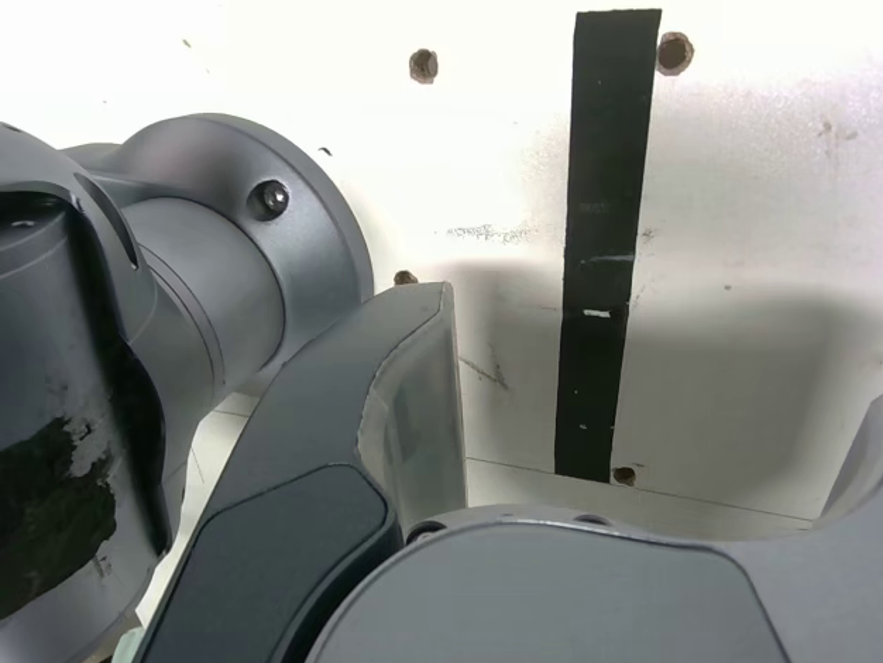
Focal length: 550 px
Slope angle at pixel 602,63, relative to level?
Roughly 0 deg

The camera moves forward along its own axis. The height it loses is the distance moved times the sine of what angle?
Roughly 56 deg

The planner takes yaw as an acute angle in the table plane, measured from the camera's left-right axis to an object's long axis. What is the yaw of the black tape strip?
Roughly 86 deg

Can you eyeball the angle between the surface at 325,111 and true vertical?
Roughly 90 deg

